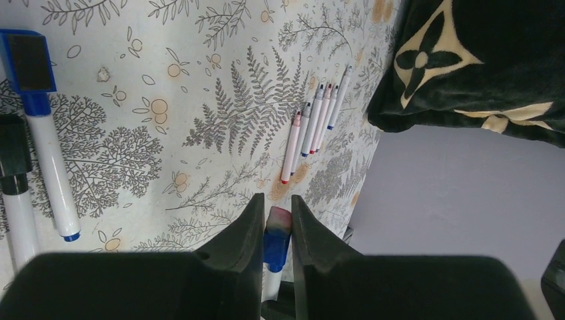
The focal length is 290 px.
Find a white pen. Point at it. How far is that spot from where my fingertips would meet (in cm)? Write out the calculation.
Where the fingertips would meet: pixel (279, 199), depth: about 14.9 cm
White pen: pixel (346, 79), depth: about 36.6 cm
Forward = object depth - fingertip depth = 36.6 - 14.9 = 21.7 cm
Right of the fingertips: about 8.2 cm
Down from the fingertips: about -12.6 cm
Distance = sqrt(forward^2 + right^2 + down^2) = sqrt(21.7^2 + 8.2^2 + (-12.6)^2) = 26.4 cm
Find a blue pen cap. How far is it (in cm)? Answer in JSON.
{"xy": [275, 238], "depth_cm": 13.3}
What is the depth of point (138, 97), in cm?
16.4
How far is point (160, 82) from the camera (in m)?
0.172
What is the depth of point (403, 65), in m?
0.470
